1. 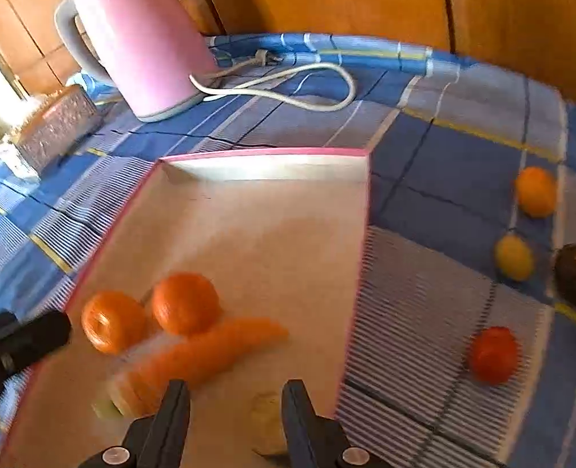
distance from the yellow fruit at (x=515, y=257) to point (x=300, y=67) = 39 centimeters
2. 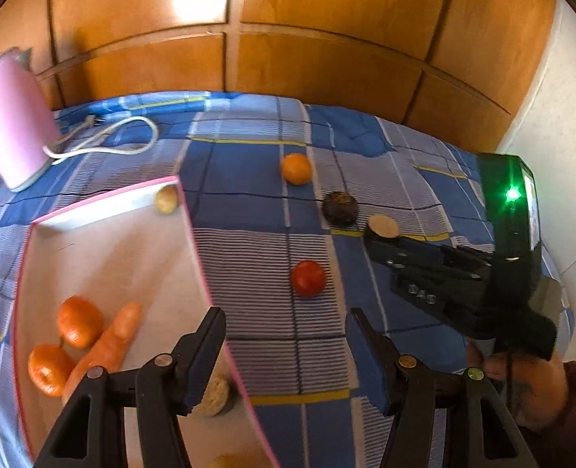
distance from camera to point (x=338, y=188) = 30 centimeters
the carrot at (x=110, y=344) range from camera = 12 centimeters
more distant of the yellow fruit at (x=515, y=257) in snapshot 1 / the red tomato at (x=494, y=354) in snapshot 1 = the yellow fruit
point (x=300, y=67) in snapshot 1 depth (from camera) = 47 centimeters
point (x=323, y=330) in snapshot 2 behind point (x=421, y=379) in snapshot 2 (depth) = 12 centimeters
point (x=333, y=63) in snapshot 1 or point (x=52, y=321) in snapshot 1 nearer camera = point (x=52, y=321) in snapshot 1
